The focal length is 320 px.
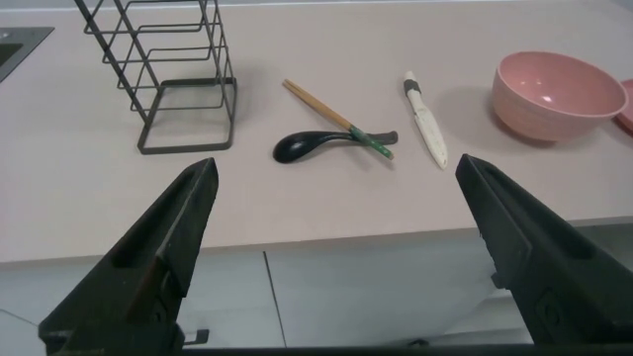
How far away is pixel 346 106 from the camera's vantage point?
0.490 m

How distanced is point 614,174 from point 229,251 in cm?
48.9

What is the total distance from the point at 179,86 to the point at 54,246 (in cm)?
28.3

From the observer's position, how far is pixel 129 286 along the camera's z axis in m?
0.071

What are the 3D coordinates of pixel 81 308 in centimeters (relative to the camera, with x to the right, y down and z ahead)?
(-4.8, 2.6, 6.6)

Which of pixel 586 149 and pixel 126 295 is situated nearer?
pixel 126 295

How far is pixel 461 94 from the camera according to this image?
52.1 centimetres

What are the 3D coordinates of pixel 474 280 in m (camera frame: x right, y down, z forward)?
(0.266, 0.165, 0.546)

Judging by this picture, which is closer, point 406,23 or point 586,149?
point 586,149

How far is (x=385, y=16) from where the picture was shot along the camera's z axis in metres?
0.715

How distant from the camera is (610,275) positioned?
0.071m

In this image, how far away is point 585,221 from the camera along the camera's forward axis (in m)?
0.369

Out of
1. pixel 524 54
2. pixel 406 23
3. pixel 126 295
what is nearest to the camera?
pixel 126 295

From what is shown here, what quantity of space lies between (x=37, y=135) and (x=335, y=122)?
407 millimetres

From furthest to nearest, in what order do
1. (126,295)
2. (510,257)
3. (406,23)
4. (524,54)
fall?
(406,23) > (524,54) > (510,257) > (126,295)

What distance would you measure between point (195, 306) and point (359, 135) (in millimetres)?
360

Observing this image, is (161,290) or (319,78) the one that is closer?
(161,290)

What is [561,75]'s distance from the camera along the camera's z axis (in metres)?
0.463

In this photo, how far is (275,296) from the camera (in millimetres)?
505

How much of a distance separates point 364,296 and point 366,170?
0.248 metres

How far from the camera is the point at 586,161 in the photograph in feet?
1.407

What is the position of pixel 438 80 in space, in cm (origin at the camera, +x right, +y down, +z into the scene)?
(20.6, -17.3, 54.6)
